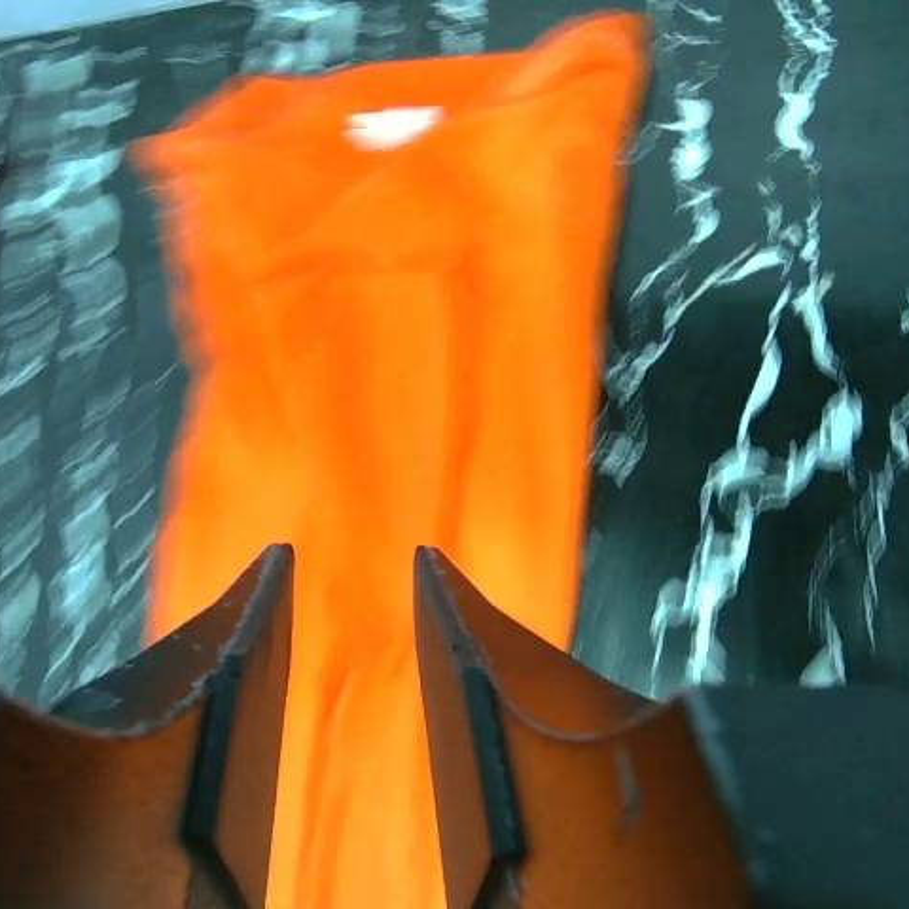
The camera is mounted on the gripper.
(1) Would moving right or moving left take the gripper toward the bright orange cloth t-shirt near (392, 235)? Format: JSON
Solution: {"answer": "right"}
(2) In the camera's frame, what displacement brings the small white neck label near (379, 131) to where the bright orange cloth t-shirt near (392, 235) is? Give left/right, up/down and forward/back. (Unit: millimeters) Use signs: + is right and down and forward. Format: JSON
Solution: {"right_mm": 5, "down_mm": 46, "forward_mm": -5}
